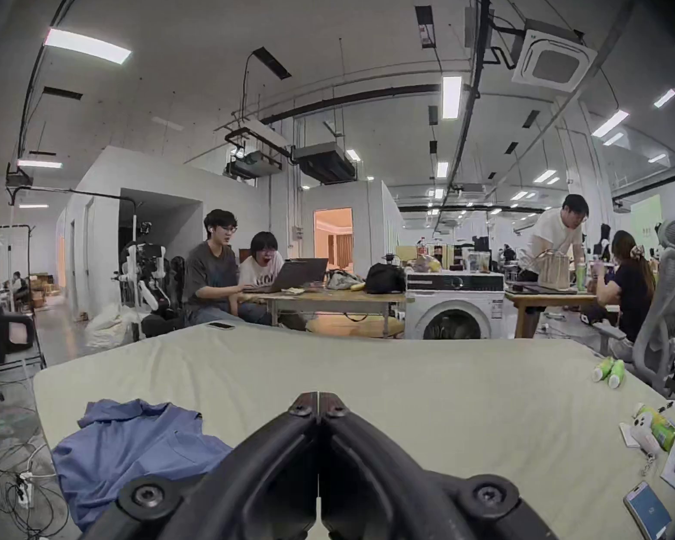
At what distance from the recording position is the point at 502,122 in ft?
18.44

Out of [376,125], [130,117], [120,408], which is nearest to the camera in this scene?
[120,408]

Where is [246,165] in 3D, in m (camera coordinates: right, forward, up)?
(-2.206, 5.505, 2.647)

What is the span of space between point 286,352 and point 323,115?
7076mm

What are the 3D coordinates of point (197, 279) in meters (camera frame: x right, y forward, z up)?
(-0.950, 1.489, -0.052)

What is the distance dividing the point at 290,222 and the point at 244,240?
134.8cm

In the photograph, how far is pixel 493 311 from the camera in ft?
4.00

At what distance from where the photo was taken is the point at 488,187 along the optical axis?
7.77 m

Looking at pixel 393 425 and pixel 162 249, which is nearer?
pixel 393 425

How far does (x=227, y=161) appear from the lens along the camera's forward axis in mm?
5857

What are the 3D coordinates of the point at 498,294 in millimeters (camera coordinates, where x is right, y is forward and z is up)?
(913, 1207, -124)

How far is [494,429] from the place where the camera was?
1.234ft

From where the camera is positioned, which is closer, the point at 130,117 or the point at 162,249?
the point at 162,249

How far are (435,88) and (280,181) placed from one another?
463.8 cm

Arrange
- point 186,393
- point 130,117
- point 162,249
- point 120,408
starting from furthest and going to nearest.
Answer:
point 130,117 > point 162,249 > point 186,393 > point 120,408

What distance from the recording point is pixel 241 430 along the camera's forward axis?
40.3 cm

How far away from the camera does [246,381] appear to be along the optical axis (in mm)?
627

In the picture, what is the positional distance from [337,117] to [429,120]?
9.005ft

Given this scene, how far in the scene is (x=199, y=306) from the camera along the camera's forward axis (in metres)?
1.51

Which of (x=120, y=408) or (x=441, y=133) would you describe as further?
(x=441, y=133)

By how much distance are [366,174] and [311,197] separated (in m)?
2.53

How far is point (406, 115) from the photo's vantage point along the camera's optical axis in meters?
6.17

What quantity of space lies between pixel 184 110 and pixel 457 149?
7203 mm
